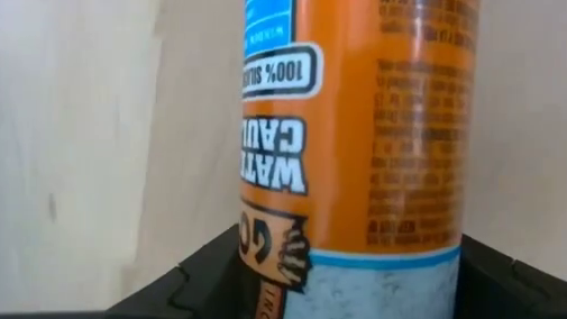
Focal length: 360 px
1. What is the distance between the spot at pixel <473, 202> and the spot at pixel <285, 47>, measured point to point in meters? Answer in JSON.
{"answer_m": 0.089}
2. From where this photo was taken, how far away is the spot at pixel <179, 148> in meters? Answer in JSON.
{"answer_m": 0.131}
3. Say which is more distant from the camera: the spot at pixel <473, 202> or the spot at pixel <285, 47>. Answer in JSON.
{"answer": "spot at pixel <473, 202>"}
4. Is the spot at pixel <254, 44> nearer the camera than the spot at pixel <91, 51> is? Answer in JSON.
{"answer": true}
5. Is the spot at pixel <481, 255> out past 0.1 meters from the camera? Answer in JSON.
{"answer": false}
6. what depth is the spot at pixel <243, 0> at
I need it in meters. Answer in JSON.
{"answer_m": 0.123}
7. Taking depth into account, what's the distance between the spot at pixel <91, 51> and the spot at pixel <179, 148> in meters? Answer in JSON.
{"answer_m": 0.048}
